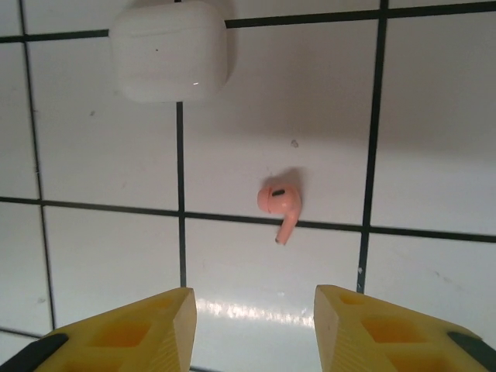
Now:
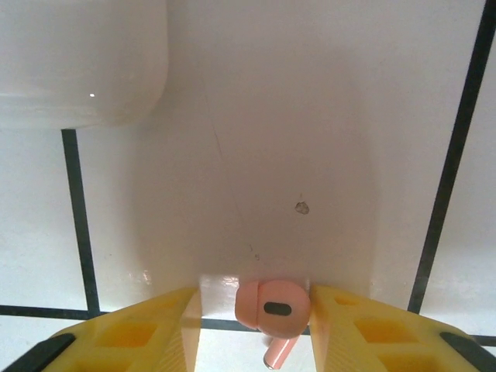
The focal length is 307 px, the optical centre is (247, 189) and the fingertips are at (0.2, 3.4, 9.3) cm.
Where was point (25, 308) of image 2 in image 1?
[145, 209]
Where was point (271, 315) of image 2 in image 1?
[276, 196]
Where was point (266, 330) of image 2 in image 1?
[275, 211]
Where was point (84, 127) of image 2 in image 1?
[187, 99]
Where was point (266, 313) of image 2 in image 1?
[273, 196]
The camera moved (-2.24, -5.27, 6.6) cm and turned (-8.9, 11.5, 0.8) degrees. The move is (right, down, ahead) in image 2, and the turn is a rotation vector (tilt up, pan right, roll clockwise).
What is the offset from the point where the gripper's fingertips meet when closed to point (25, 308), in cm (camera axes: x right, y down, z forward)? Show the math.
Match in image 1: (145, 209)
Lens distortion: small
Corrected for the turn = (145, 209) rotated by (8.9, -11.5, -0.8) degrees = (70, 163)
Disparity in y = 163 − 308 = -145 px
Pixels from centre = 163 − 189 = -26 px
Depth = (focal length × move down − pixels from centre × move ahead) ÷ disparity = (307 × (-5.27) − (-26) × 6.6) ÷ (-145) = (-1617.89 − (-171.6)) ÷ (-145) = -1446.29 ÷ (-145) = 10.0 cm
Right of the camera = (x − centre x) × depth ÷ focal length = (25 − 247) × 10.0 ÷ 307 = -7.2 cm
Down from the camera = (y − centre y) × depth ÷ focal length = (308 − 189) × 10.0 ÷ 307 = 3.9 cm
From the fingertips = (right, down, depth) − fingertips = (-7.2, 3.9, 10.0) − (0.2, 3.4, 9.3) = (-7.4, 0.5, 0.7) cm
Between the fingers? no
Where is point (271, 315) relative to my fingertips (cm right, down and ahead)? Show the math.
Match in image 1: (276, 196)
Lens distortion: small
Corrected for the turn = (276, 196) rotated by (8.9, -11.5, -0.8) degrees = (214, 148)
Disparity in y = 148 − 315 = -167 px
Pixels from centre = 148 − 189 = -41 px
Depth = (focal length × move down − pixels from centre × move ahead) ÷ disparity = (307 × (-5.27) − (-41) × 6.6) ÷ (-167) = (-1617.89 − (-270.6)) ÷ (-167) = -1347.29 ÷ (-167) = 8.1 cm
Right of the camera = (x − centre x) × depth ÷ focal length = (271 − 247) × 8.1 ÷ 307 = 0.6 cm
Down from the camera = (y − centre y) × depth ÷ focal length = (315 − 189) × 8.1 ÷ 307 = 3.3 cm
From the fingertips = (right, down, depth) − fingertips = (0.6, 3.3, 8.1) − (0.2, 3.4, 9.3) = (0.4, -0.1, -1.2) cm
Between the fingers? yes
